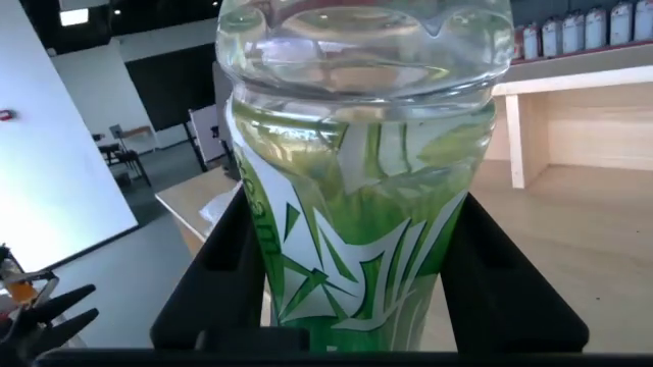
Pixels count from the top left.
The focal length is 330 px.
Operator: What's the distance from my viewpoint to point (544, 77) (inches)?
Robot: The camera is 17.8 inches from point (544, 77).
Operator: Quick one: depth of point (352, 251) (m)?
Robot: Maybe 0.080 meters.
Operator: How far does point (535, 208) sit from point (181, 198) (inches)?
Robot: Straight line: 38.5 inches.
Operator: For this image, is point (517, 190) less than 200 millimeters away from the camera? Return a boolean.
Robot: false
